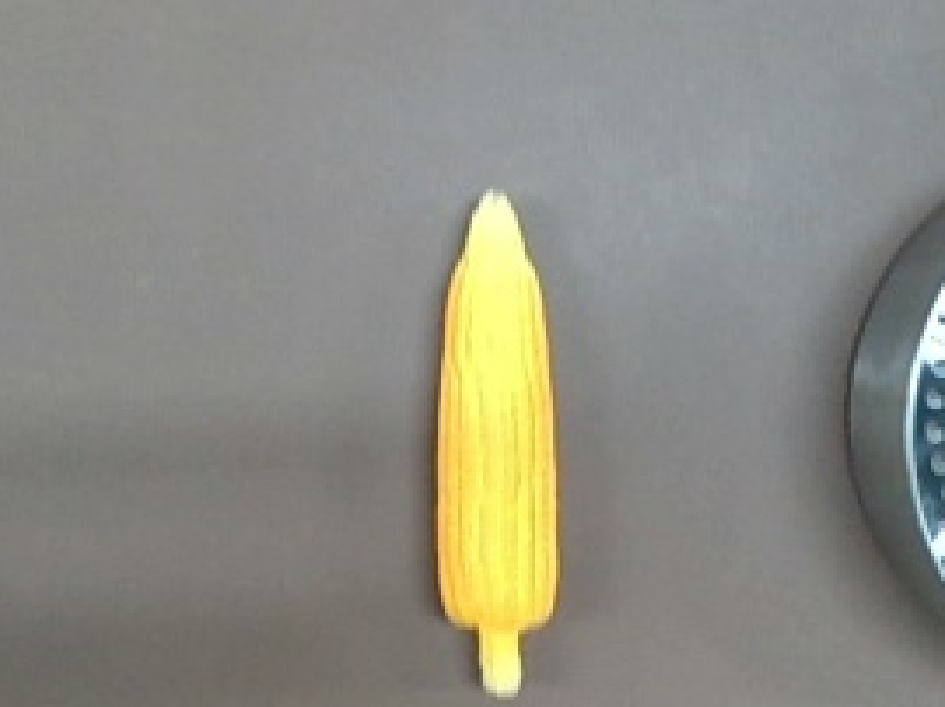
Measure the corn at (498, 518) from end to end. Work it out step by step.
True size ≈ 20.8 cm
Opposite edges: (498, 194), (498, 694)
Apparent size = 694 - 194 = 500 px
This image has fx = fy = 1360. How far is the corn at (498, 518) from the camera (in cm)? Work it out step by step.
Distance = focal length * true size / apparent size = 1360 * 20.8 / 500 = 56.6 cm
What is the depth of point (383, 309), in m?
0.580
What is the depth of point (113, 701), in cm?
60.0
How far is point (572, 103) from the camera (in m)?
0.569
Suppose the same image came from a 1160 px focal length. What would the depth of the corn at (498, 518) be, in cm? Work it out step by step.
Distance = focal length * true size / apparent size = 1160 * 20.8 / 500 = 48.3 cm
